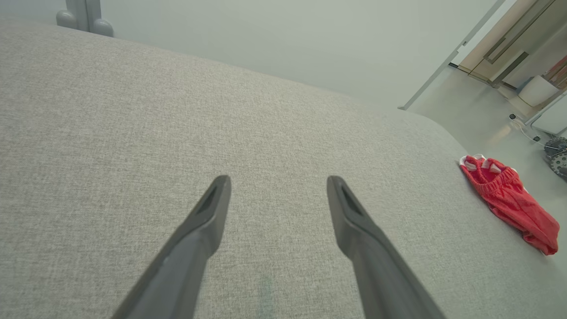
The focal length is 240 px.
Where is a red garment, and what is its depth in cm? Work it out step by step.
Location: (512, 202)
Opposite edges: (496, 216), (526, 191)
Apparent size = sqrt((526 - 496)^2 + (216 - 191)^2) = 39 px
Actual size: about 5.8 cm
Distance = focal length * actual size / apparent size = 240 * 5.8 / 39 = 35.7 cm
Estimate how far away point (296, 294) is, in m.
0.168
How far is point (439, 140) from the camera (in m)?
0.457
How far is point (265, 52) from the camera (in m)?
0.613
